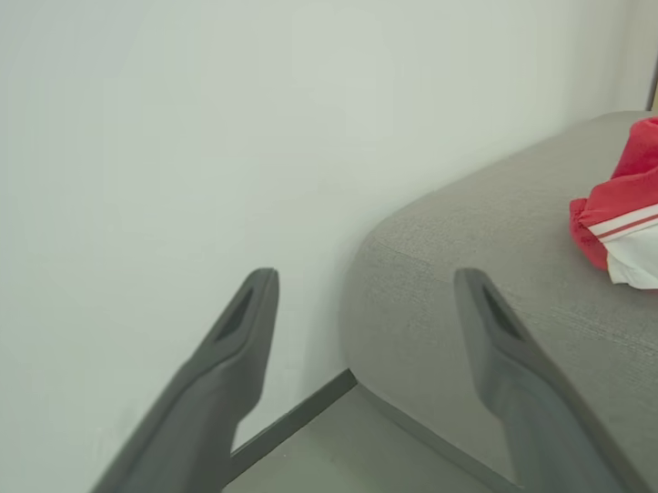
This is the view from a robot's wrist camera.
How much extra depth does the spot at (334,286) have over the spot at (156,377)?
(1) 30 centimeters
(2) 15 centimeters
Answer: (2) 15 centimeters
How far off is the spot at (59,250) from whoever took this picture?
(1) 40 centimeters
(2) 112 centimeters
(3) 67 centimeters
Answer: (1) 40 centimeters
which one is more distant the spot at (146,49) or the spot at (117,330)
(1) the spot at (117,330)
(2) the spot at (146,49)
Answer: (1) the spot at (117,330)
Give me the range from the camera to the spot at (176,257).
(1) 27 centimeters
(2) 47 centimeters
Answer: (2) 47 centimeters
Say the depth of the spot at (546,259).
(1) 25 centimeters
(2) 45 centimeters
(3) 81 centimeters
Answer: (2) 45 centimeters
